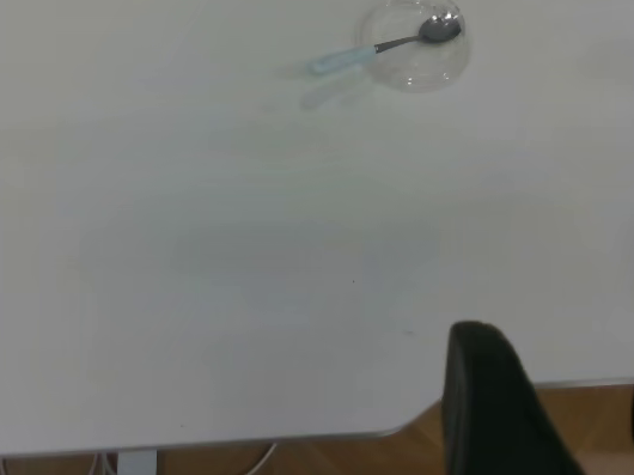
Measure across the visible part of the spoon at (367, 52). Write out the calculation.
Physical size: about 12.1 cm
Opposite edges: (311, 71), (458, 22)
Size in pixels = sqrt((458 - 311)^2 + (71 - 22)^2) = 155 px
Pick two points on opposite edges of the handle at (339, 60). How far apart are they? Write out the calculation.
Physical size: about 5.1 cm
Opposite edges: (310, 69), (375, 50)
Size in pixels = sqrt((375 - 310)^2 + (69 - 50)^2) = 68 px
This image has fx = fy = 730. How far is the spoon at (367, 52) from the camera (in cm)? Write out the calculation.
Depth = focal length * physical size / size in pixels = 730 * 12.1 / 155 = 57.0 cm
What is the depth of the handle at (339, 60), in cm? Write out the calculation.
Depth = focal length * physical size / size in pixels = 730 * 5.1 / 68 = 54.7 cm
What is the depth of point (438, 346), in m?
0.464
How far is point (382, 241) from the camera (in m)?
0.494
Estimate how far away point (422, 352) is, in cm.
46.2
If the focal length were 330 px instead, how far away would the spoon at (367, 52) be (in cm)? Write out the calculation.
Depth = focal length * physical size / size in pixels = 330 * 12.1 / 155 = 25.8 cm
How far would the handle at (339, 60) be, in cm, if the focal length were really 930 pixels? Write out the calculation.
Depth = focal length * physical size / size in pixels = 930 * 5.1 / 68 = 69.8 cm
